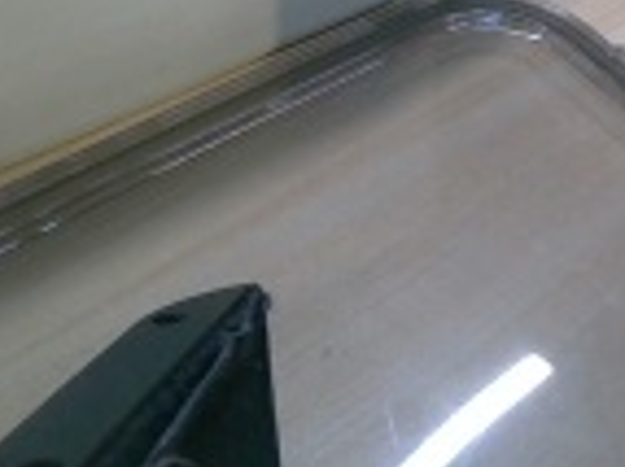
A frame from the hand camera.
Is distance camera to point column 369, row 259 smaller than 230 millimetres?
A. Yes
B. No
A
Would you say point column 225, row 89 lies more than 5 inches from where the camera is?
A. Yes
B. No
A
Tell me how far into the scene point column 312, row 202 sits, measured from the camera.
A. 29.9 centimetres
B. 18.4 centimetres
B
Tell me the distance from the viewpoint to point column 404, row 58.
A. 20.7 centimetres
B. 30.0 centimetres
A
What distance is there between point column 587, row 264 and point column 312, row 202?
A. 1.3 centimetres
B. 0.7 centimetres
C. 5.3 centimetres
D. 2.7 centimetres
C
